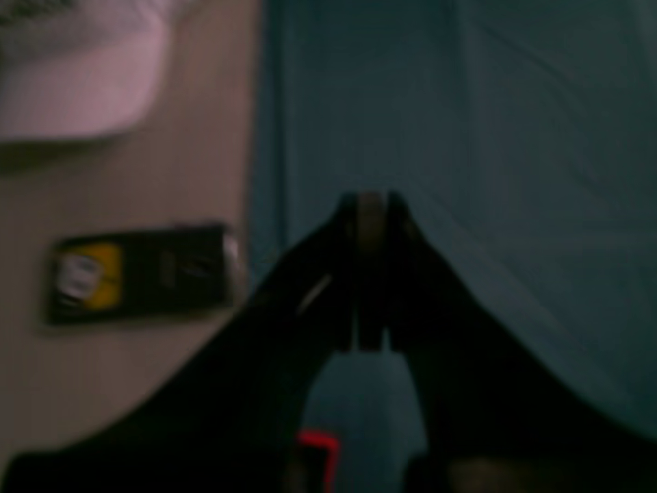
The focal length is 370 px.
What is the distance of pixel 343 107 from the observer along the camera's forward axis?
301 mm

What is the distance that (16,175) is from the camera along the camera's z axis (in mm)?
353

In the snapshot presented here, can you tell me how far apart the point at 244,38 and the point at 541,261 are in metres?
0.31

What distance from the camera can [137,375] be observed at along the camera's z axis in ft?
0.95

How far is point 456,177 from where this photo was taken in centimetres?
26.9

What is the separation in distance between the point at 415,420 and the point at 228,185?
22.3 centimetres

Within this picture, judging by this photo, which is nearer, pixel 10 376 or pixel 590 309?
pixel 590 309

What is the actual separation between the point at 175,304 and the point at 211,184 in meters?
0.10

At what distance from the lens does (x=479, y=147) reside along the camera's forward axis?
0.886 feet

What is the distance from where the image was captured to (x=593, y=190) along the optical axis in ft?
0.80

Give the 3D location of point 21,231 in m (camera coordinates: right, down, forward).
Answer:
(-0.254, -0.013, 0.339)

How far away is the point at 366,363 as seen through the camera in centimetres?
25.4

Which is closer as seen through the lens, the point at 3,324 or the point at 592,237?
the point at 592,237

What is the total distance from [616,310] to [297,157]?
0.835 ft

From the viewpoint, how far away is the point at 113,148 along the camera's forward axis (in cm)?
33.9

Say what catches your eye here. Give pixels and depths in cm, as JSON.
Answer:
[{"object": "yellow-black label", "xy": [138, 274], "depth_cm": 29.3}, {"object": "teal cloth", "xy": [576, 171], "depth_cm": 25.0}]

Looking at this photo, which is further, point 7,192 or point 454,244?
point 7,192

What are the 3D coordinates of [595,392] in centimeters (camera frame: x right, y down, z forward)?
(17.2, 9.5, 22.0)
